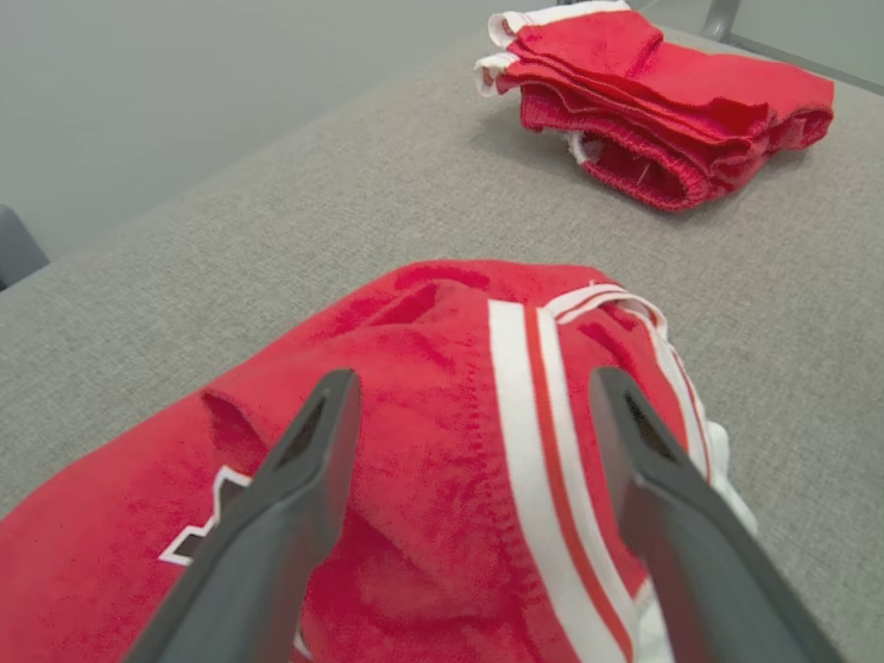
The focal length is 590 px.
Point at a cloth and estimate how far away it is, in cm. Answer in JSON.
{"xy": [675, 117], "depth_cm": 27.0}
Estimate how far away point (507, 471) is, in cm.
11.2
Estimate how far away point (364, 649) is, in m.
0.11
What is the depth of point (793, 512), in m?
0.19
